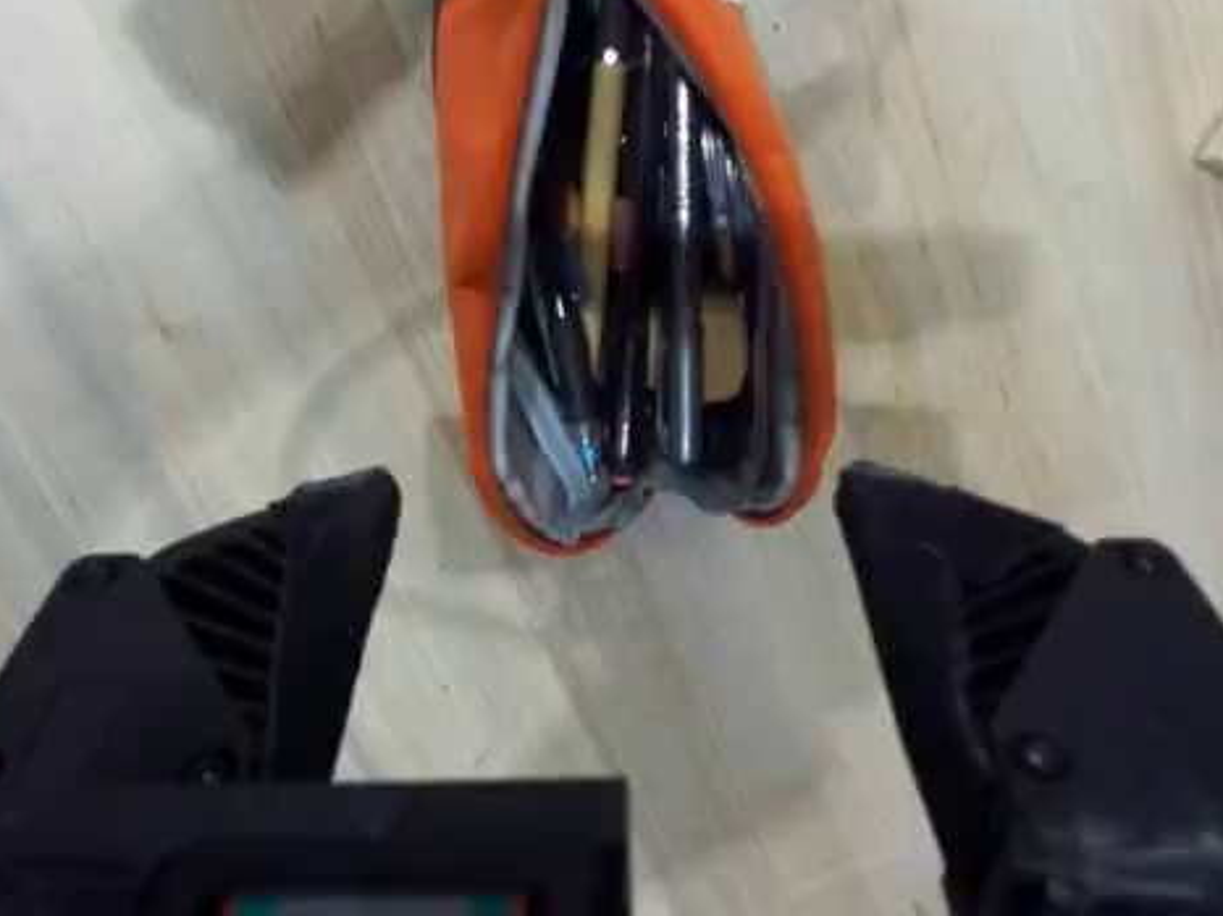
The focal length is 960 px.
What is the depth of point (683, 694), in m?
0.373
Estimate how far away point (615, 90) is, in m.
0.283
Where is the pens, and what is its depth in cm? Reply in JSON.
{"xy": [649, 208], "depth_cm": 29.3}
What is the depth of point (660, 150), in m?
0.288
